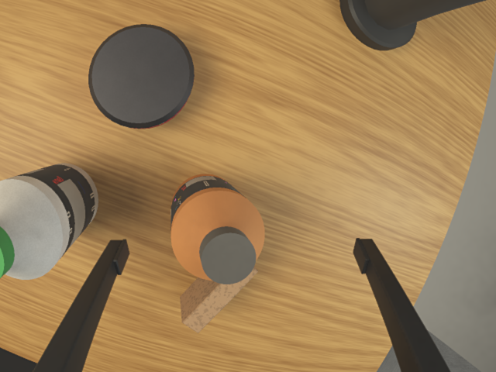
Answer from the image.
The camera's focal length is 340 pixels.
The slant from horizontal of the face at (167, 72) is 0°.
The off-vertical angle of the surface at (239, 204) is 35°.
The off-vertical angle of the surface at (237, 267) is 90°.
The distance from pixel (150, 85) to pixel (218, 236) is 13.7 centimetres.
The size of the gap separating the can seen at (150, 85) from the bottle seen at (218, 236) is 5.2 centimetres.
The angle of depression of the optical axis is 74°.
